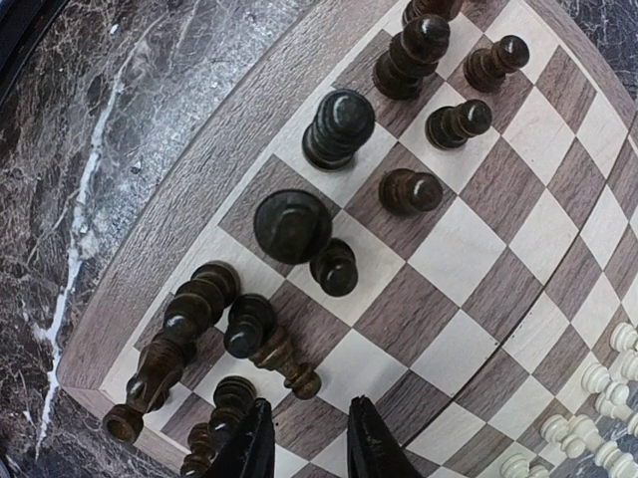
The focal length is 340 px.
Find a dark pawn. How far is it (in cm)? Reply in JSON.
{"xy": [342, 126], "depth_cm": 6.5}
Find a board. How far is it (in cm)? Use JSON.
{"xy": [488, 298], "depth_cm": 12.0}
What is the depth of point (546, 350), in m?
0.126
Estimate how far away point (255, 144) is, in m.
0.110
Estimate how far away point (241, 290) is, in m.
0.117
